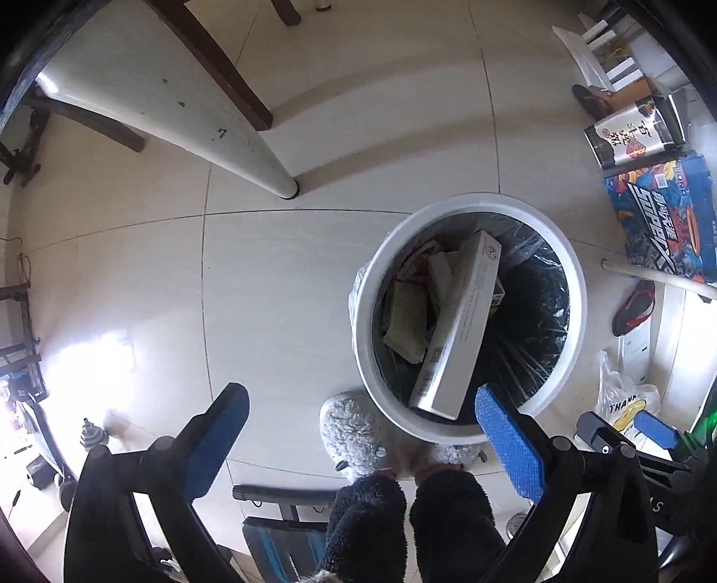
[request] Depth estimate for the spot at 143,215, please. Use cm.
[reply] The spot at 143,215 lies at roughly 48.5 centimeters from the camera.
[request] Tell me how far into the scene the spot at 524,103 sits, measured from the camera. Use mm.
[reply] From the viewpoint of this photo, the spot at 524,103 is 421 millimeters away.
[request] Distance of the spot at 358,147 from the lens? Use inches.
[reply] Looking through the camera, the spot at 358,147 is about 18.0 inches away.
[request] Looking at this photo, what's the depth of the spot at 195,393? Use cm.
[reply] Measured from the camera, the spot at 195,393 is 54.6 centimeters away.
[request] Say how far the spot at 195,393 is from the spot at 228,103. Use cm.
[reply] The straight-line distance between the spot at 195,393 and the spot at 228,103 is 60.6 centimeters.
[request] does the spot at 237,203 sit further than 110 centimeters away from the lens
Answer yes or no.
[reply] no
